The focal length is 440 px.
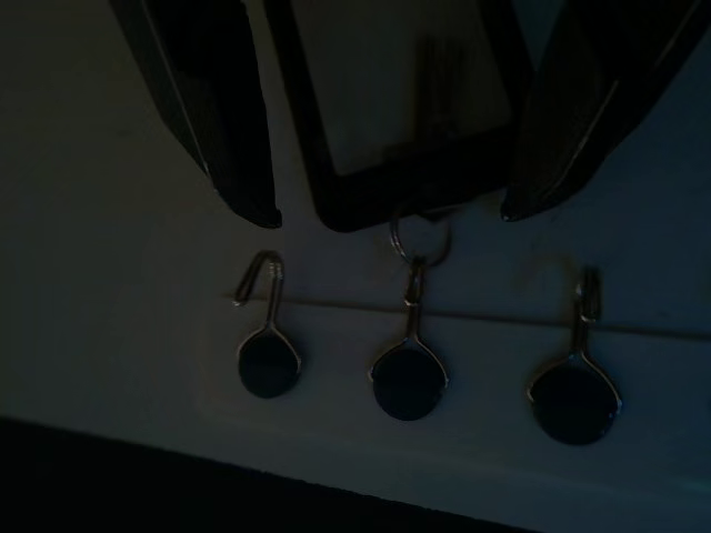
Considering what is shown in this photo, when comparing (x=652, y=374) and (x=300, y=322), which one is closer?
(x=652, y=374)

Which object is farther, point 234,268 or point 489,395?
point 234,268

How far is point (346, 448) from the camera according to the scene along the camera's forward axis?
0.13m

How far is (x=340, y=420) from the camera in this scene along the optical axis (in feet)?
0.43

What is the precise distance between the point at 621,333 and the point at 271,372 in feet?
0.32

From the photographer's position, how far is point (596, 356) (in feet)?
0.36

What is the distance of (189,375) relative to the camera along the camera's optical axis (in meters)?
0.15

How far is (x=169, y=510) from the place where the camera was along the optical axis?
0.15 meters

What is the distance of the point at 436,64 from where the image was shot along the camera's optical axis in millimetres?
122

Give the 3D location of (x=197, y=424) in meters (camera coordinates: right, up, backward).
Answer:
(-0.053, -0.050, -0.146)

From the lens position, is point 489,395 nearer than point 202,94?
No

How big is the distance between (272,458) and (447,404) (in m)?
0.06

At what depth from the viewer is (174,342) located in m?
0.15

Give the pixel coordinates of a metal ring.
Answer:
(420, 235)

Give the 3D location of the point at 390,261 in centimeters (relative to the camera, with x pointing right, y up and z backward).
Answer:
(1.0, 0.4, -12.5)

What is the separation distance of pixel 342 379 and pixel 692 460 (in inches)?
3.52

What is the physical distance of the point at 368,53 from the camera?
0.13 meters
